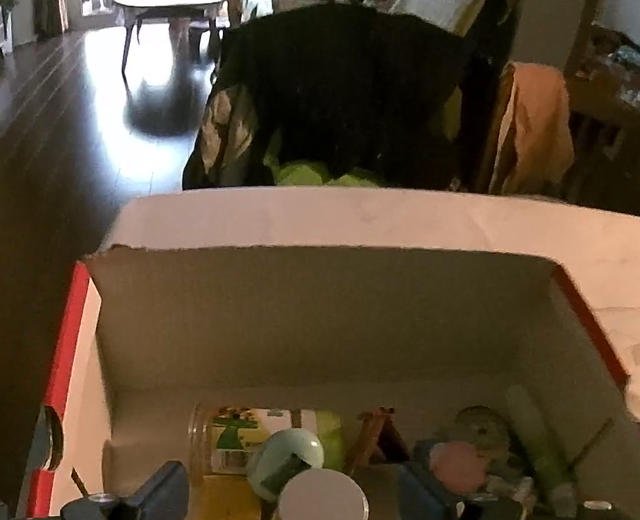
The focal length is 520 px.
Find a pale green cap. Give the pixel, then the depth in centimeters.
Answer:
[289,455], 22.9 centimeters

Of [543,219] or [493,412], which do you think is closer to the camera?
[493,412]

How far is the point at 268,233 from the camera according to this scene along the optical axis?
47.3 cm

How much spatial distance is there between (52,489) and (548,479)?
26.2 centimetres

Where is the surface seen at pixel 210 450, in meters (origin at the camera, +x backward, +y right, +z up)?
(-0.245, -0.055, -0.095)

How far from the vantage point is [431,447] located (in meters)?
0.272

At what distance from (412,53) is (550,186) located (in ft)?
1.582

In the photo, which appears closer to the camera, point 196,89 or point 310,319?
point 310,319

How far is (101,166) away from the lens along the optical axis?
2.149 meters

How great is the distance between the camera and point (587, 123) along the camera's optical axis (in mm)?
1171

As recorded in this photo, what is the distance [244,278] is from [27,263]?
162.3 cm

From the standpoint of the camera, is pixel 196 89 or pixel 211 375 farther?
pixel 196 89

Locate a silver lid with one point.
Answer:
(324,507)

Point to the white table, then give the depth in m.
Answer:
[439,219], 0.533 m

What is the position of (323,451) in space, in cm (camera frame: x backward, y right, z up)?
(-25.0, 0.2, -9.6)

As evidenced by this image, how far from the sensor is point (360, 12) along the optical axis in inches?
41.03

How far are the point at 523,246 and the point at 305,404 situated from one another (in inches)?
12.36

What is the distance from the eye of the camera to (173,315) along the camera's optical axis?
0.283 meters

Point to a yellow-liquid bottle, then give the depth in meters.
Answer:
(223,510), 0.227 meters

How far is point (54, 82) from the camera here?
2.978m

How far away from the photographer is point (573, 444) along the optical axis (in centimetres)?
27.1
